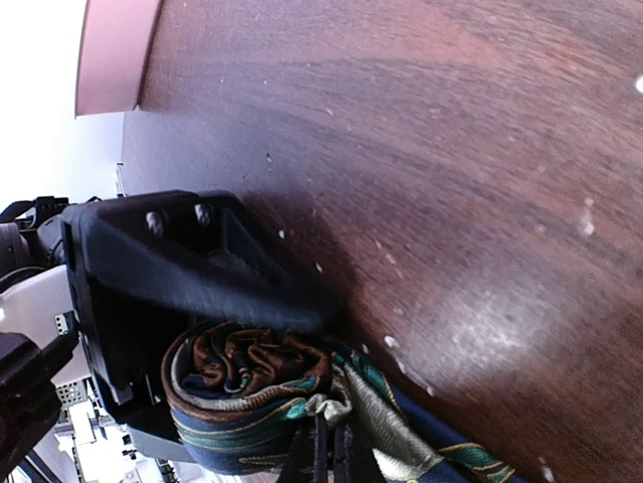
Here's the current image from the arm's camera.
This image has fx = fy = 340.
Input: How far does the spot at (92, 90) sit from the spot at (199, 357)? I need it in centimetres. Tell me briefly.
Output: The distance separating the spot at (199, 357) and the spot at (92, 90) is roughly 36.9 centimetres.
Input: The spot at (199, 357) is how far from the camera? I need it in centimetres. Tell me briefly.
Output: The distance from the camera to the spot at (199, 357) is 10.0 centimetres.
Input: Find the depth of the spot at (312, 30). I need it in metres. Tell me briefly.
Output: Seen from the camera, the spot at (312, 30) lies at a depth of 0.094 metres.
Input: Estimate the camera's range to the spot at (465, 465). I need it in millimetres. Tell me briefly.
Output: The distance from the camera to the spot at (465, 465) is 62 millimetres.
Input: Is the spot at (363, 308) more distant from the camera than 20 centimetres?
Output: no
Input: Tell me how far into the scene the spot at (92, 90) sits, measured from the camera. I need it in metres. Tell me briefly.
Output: From the lens, the spot at (92, 90) is about 0.302 metres away.
